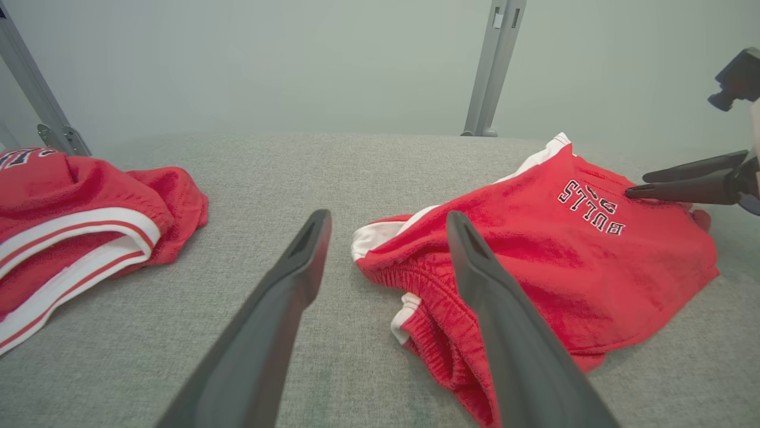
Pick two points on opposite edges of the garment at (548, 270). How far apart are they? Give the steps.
Physical size: about 13.0 cm
Edge pixels: (496, 182), (602, 361)
Size in the image = sqrt((602 - 496)^2 + (361 - 182)^2) = 208 px
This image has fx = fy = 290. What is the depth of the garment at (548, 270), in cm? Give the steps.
Distance from the camera = focal length * physical size / size in the image = 290 * 13.0 / 208 = 18.1 cm
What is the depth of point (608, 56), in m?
0.622
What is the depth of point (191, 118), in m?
0.687
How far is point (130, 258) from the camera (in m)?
0.187
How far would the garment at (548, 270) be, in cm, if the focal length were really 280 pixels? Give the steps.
Distance from the camera = focal length * physical size / size in the image = 280 * 13.0 / 208 = 17.5 cm
